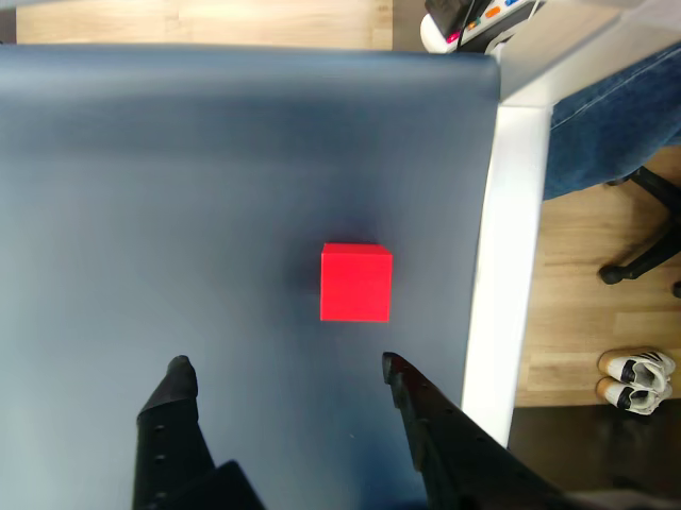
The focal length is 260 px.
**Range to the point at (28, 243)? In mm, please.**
189 millimeters, roughly.

